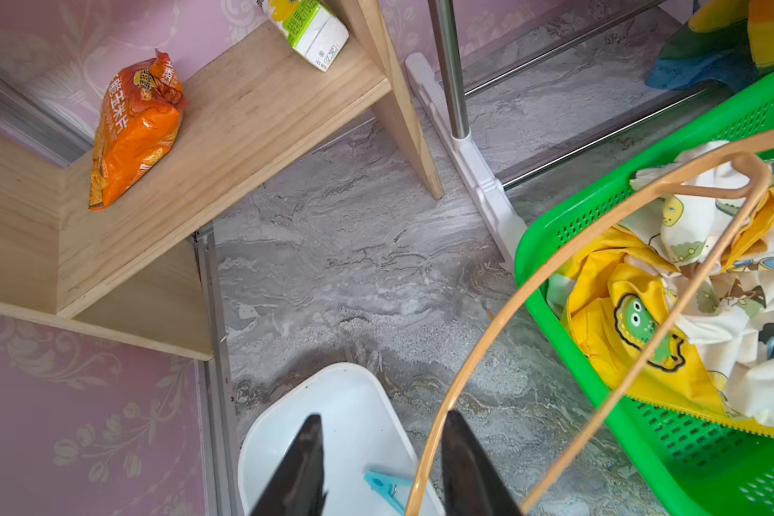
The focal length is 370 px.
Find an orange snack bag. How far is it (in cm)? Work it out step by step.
Position in the image: (146, 100)
Opposite edges: (114, 200), (159, 52)
Size in the image = sqrt((159 - 114)^2 + (200 - 52)^2) = 155 px
Actual size ≈ 15.7 cm
Depth = focal length * actual size / size in the image = 370 * 15.7 / 155 = 37.5 cm
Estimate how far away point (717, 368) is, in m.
0.288
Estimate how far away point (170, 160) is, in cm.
39.2
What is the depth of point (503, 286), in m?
0.437
